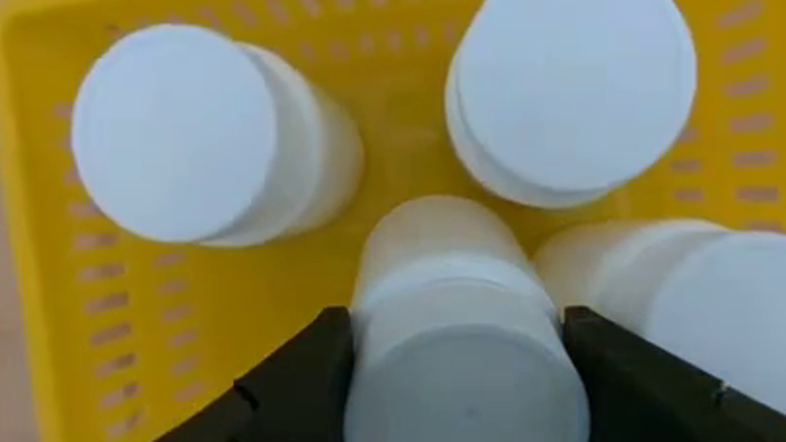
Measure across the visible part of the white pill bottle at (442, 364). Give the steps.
Actual size ≈ 2.9 cm
Opposite edges: (357, 359), (576, 372)
Size in the image = √((576 − 357)² + (372 − 359)²) = 219 px
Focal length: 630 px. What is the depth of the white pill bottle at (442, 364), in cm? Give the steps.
Depth = focal length × actual size / size in the image = 630 × 2.9 / 219 = 8.3 cm
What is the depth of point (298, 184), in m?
0.108
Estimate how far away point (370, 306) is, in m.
0.096
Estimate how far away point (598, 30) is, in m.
0.091
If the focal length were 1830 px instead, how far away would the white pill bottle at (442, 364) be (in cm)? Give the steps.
Depth = focal length × actual size / size in the image = 1830 × 2.9 / 219 = 24.2 cm
